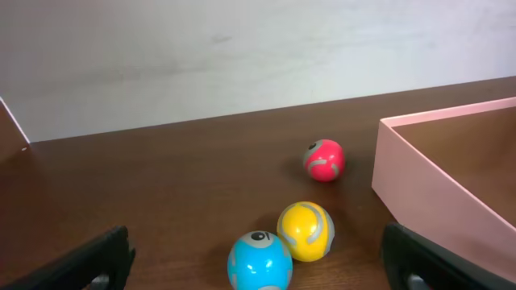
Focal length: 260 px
Guess how far the yellow ball at pixel (305, 222) is from the lens. (in cm) A rough figure will do. Leave out the unit.
25
How wide is the red ball at pixel (323, 160) where the fingers would close on it? (in cm) A rough figure will do. Leave out the unit.
5
Please compute the straight-line distance between the yellow ball at pixel (305, 222) and the red ball at pixel (323, 160). (in cm) A rough figure will do. Leave out the unit.
12
